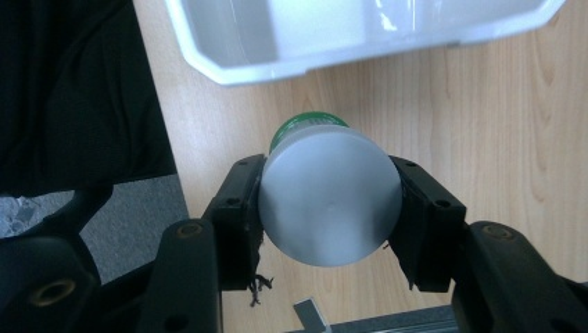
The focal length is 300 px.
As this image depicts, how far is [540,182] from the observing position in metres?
0.301

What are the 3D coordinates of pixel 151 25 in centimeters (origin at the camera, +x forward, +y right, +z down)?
(24.4, -11.5, -11.5)

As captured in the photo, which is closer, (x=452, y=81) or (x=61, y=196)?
(x=452, y=81)

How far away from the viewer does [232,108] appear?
0.871ft

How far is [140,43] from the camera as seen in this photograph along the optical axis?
0.280 metres

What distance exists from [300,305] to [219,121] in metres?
0.209

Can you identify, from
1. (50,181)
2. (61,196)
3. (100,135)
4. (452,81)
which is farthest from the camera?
(61,196)

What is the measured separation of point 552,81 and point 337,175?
30.9 cm

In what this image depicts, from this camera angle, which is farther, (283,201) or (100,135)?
(100,135)

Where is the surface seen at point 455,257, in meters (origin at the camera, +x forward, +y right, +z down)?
(0.074, 0.040, 0.023)

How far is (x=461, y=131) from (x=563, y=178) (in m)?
0.125

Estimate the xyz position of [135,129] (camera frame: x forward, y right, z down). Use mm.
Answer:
(295, -156, -36)

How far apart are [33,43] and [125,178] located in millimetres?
147

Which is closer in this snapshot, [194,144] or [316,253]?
[316,253]

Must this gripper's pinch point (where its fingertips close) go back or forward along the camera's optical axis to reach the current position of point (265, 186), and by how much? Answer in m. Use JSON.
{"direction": "back", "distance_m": 0.029}

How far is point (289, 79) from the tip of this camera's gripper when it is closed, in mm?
170

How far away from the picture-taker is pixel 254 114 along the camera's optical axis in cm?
26.8

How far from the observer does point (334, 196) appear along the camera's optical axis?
82 mm

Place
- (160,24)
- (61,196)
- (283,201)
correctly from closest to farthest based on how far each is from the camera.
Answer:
(283,201) → (160,24) → (61,196)

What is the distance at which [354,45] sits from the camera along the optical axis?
0.256 meters

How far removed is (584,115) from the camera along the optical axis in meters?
0.285

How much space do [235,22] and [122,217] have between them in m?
0.861

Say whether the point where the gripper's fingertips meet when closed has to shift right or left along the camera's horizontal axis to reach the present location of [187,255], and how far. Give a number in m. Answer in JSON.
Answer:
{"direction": "left", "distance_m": 0.030}

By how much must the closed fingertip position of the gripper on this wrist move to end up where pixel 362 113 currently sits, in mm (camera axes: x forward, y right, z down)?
(160, 54, -55)

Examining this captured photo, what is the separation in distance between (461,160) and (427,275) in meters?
0.251

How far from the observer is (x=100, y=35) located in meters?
0.282

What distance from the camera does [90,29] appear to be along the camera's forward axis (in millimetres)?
281
